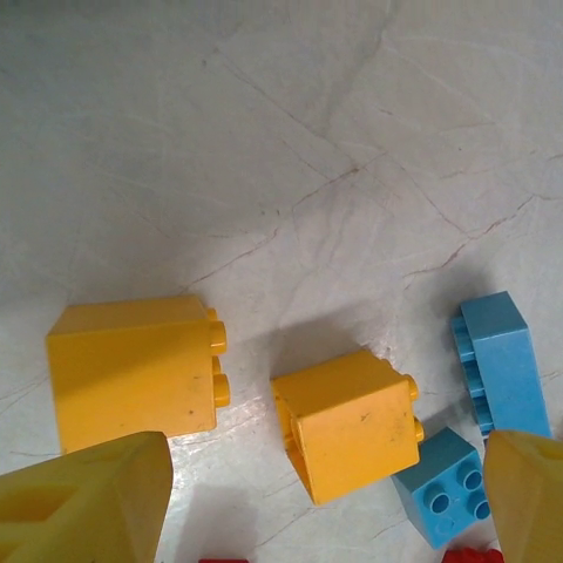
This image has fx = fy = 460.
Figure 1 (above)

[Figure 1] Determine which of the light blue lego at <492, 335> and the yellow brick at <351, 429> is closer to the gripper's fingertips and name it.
the yellow brick

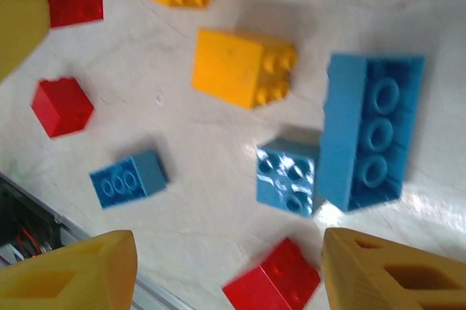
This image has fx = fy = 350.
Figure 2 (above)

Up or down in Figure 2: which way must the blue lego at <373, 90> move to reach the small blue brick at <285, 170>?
down

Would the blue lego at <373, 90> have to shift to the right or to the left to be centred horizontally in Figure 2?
left

